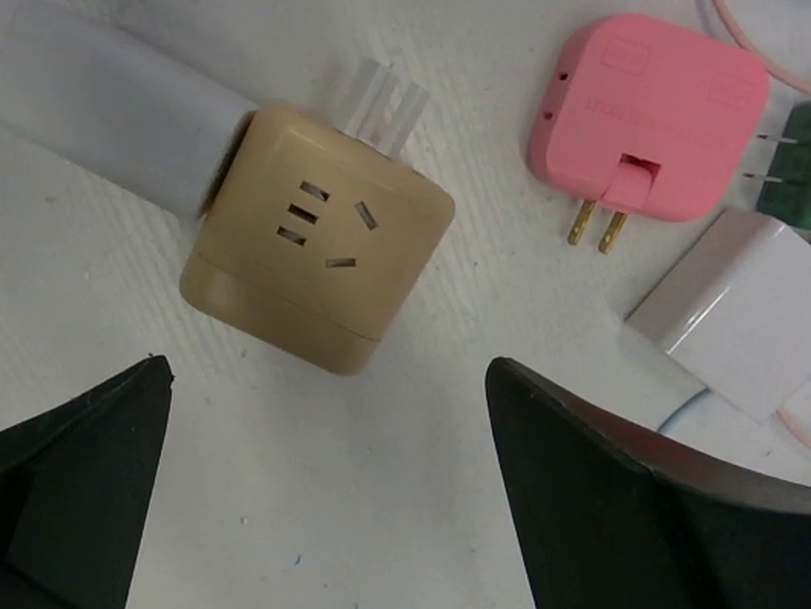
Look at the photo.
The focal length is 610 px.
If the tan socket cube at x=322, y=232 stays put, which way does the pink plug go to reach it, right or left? left
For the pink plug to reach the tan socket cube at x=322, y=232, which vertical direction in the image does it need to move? down
